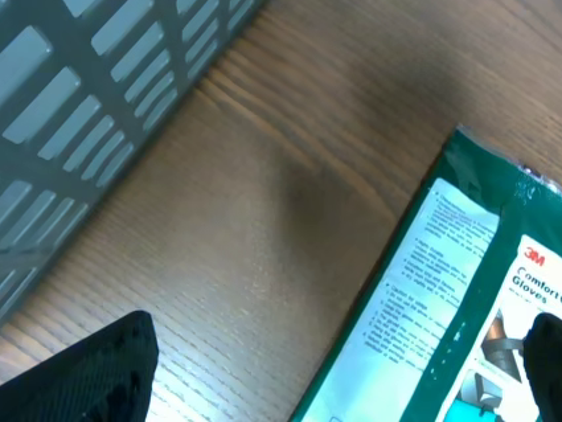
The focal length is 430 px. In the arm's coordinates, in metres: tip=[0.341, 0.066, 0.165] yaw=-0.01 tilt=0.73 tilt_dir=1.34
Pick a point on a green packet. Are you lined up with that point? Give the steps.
Green packet: at (499, 252)
Where the gripper would land if lowered vertically: (280, 308)
Gap right in the image ≈ 0.140 m
Gap up in the image ≈ 0.036 m
Image right, in the arm's axes = (cos(yaw), sin(yaw)) = (cos(-0.01), sin(-0.01)) = (1.000, -0.010)
Image up, in the arm's axes = (-sin(yaw), cos(yaw)) = (0.010, 1.000)
Move = gap right * image right + gap up * image up = 0.140 * (1.000, -0.010) + 0.036 * (0.010, 1.000) = (0.140, 0.035) m
New position = tip + move = (0.341, 0.066) + (0.140, 0.035) = (0.481, 0.101) m
Distance to move = sqrt(0.140^2 + 0.035^2) = 0.144 m
Lined up (within 0.02 m)? 0.144 >= 0.02, so no
